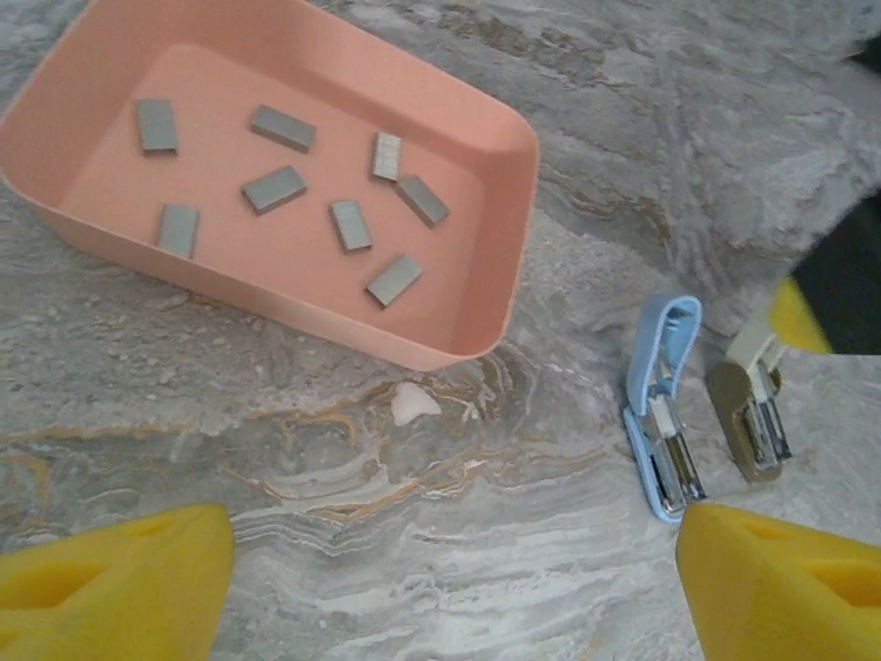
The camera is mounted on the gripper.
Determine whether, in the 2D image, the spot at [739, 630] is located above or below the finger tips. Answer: below
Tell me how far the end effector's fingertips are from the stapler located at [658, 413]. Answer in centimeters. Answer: 19.6 cm
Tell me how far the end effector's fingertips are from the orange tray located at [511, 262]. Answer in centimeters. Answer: 15.3 cm
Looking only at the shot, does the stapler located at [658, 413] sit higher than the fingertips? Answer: yes
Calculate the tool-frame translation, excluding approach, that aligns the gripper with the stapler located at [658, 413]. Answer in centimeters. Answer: right by 9.9 cm, down by 7.7 cm
